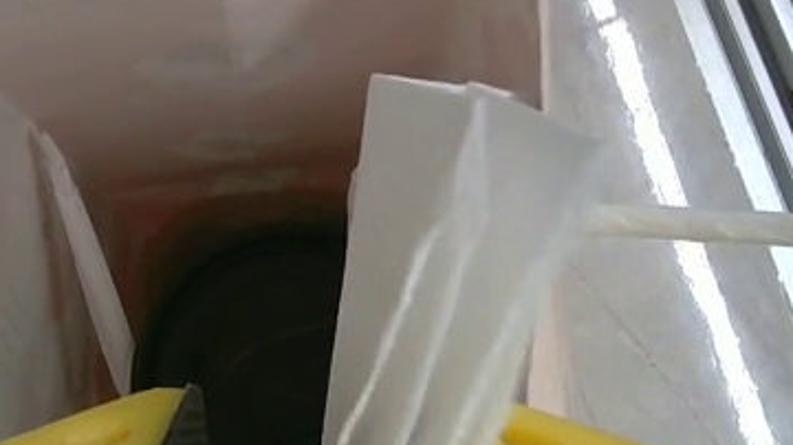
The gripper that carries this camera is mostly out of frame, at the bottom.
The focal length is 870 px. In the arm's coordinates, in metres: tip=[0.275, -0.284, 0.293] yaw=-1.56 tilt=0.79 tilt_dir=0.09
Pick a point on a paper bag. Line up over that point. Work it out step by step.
Paper bag: pixel (40, 95)
Going straight down, the gripper lands at: (370, 415)
Error right in the image ≈ -0.071 m
Error up in the image ≈ 0.074 m
Image right, in the arm's axes = (cos(yaw), sin(yaw)) = (cos(-1.56), sin(-1.56)) = (0.011, -1.000)
Image up, in the arm's axes = (-sin(yaw), cos(yaw)) = (1.000, 0.011)
Move = error right × image right + error up × image up = -0.071 × (0.011, -1.000) + 0.074 × (1.000, 0.011) = (0.073, 0.072) m
Goal = tip + move = (0.275, -0.284) + (0.073, 0.072) = (0.348, -0.212) m
Distance to move = √(0.073² + 0.072²) = 0.103 m
Lined up already (within 0.02 m)? 0.103 ≥ 0.02, so no
